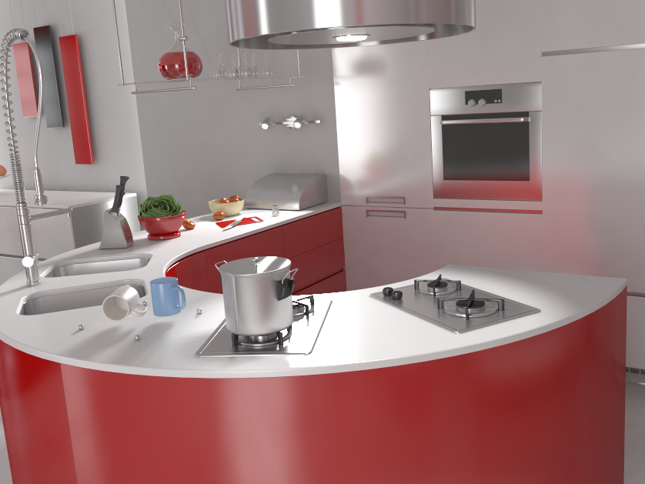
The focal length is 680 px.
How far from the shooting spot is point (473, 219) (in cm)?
366

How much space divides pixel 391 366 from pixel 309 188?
2416 millimetres

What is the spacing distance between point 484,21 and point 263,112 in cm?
150

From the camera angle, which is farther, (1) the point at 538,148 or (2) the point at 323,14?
(1) the point at 538,148

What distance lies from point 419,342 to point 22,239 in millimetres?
1599

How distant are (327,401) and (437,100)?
93.3 inches

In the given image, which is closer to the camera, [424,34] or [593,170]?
[424,34]

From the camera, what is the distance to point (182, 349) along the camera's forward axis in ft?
5.89

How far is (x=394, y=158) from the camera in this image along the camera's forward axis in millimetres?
3836

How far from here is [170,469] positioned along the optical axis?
1.73 metres

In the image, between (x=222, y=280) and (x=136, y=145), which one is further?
(x=136, y=145)

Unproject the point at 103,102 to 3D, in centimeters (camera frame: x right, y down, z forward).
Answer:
(-170, -109, 533)

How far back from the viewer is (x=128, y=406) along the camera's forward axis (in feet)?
5.69

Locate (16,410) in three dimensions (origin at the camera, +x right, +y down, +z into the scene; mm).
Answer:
(-903, 498, 2055)

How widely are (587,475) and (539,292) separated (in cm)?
55

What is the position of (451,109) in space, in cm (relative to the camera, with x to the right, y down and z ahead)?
(69, -70, 360)

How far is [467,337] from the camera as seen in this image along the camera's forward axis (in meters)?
1.74

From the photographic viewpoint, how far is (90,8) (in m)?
5.20

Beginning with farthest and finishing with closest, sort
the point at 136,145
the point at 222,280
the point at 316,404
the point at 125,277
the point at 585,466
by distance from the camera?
the point at 136,145 → the point at 125,277 → the point at 585,466 → the point at 222,280 → the point at 316,404

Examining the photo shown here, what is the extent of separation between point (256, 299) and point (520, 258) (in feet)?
7.21

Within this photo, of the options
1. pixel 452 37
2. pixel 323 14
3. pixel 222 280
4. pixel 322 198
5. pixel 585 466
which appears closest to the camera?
pixel 323 14

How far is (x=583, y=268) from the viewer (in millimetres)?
3392

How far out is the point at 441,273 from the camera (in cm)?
236
